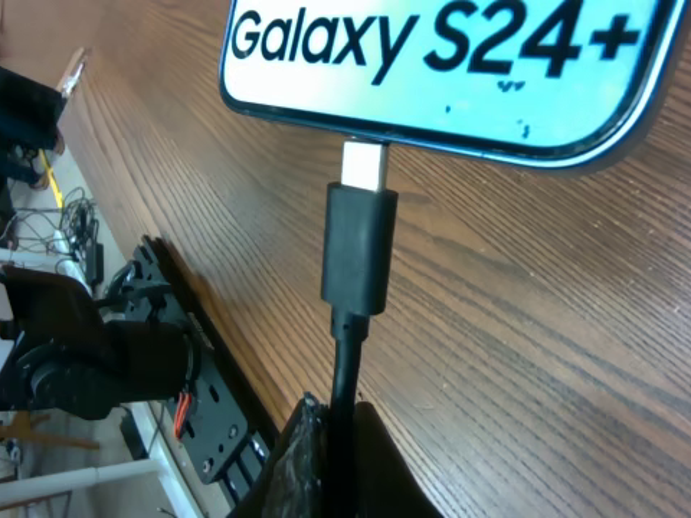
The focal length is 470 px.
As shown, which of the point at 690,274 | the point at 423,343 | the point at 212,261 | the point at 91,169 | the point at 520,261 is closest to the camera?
the point at 690,274

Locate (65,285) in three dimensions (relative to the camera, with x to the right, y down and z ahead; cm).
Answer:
(-19.2, 1.8, 32.1)

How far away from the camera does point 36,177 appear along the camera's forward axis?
10.427 ft

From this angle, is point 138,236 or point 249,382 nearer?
point 249,382

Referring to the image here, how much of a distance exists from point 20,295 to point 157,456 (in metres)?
1.75

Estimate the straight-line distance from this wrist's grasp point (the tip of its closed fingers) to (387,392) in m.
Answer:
0.21

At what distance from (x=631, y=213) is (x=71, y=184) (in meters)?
3.25

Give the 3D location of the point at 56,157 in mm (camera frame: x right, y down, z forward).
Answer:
(-1904, -671, 3069)

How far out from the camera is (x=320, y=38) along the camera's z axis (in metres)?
0.08

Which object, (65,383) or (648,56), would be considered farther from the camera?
(65,383)

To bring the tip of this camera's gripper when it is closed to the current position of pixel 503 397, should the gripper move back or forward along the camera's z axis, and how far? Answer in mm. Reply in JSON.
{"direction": "forward", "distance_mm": 163}

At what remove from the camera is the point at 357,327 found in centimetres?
8.7

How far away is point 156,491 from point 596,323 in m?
1.94

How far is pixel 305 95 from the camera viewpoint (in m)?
0.08

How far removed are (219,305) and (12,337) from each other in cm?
17.5

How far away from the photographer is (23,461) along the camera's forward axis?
2.50 meters

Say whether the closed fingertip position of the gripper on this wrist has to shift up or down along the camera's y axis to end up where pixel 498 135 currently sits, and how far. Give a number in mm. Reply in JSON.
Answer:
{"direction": "up", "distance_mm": 50}

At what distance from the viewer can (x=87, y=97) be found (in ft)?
2.24

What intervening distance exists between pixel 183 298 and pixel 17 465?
2869 mm

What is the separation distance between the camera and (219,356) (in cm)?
38.5

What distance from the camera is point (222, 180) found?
447 millimetres

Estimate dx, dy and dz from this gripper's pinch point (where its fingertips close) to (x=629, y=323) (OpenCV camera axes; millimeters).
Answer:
(140, -3, 133)

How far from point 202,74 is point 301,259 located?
269 mm

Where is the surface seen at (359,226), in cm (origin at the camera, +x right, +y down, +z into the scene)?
(0.2, -0.6, 8.3)

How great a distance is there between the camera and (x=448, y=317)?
285 millimetres

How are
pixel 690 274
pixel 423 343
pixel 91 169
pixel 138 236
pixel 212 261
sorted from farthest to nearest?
pixel 91 169
pixel 138 236
pixel 212 261
pixel 423 343
pixel 690 274

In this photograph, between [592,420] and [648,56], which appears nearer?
[648,56]
